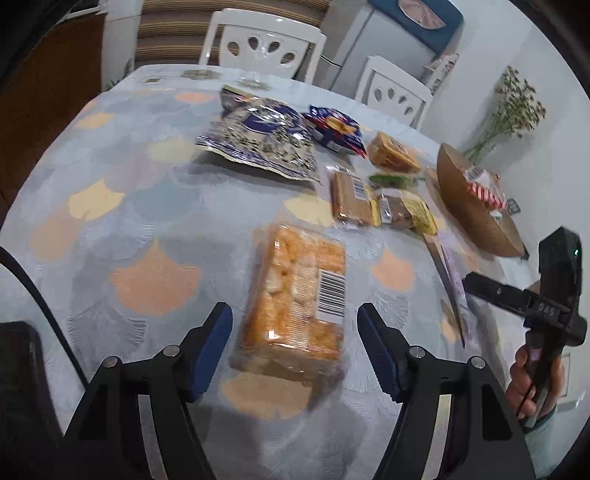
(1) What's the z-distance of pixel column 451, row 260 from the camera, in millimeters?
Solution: 228
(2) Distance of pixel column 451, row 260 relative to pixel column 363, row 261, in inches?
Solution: 5.6
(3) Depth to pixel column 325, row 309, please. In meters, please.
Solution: 0.113
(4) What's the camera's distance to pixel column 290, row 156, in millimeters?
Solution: 191
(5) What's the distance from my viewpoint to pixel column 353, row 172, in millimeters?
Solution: 255
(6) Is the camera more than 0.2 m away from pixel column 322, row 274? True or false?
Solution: false
